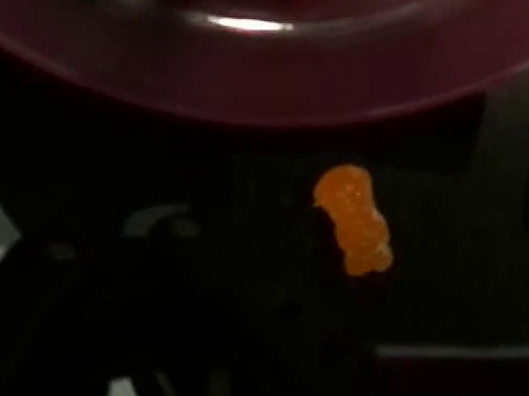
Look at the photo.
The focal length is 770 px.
Input: Direction check: does moving the purple plate near (235,78) to the orange candy mean going left or right in the image?
Output: Right
Input: Which direction on screen, down or up, brings the purple plate near (235,78) to the orange candy?
Output: Down
Input: Fingers open to 3 cm. Is the orange candy narrow enough for them? Write 1 for yes and 0 for no.
Output: 1
